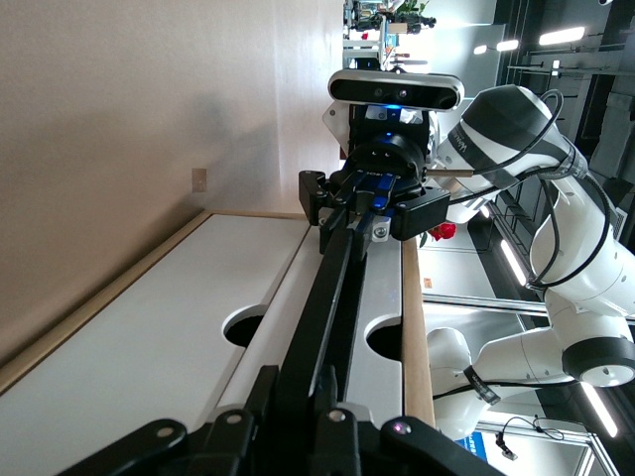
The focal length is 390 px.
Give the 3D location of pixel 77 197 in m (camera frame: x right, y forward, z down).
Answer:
(-0.142, 0.223, -0.026)

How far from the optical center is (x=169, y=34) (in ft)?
0.978

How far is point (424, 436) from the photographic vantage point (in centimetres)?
10.5

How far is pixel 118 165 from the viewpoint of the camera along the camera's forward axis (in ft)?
0.837

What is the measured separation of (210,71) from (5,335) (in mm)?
286

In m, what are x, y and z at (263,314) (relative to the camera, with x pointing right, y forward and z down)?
(-0.036, 0.244, 0.046)

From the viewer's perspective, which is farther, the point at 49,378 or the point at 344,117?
the point at 344,117

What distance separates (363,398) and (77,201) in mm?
193

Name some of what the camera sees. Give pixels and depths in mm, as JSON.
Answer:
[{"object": "handle", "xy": [332, 288], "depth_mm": 193}]

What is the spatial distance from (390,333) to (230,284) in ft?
0.369

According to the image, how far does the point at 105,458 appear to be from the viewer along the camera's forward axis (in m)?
0.099

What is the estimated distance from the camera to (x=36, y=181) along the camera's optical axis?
0.196 metres

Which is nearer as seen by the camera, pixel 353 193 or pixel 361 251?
pixel 361 251

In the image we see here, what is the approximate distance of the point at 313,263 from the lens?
28.2 centimetres

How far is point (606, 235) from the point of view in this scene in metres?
0.461

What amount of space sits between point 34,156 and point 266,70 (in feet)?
1.304

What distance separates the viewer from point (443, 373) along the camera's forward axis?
80.8 centimetres

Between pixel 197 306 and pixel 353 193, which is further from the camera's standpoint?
pixel 353 193
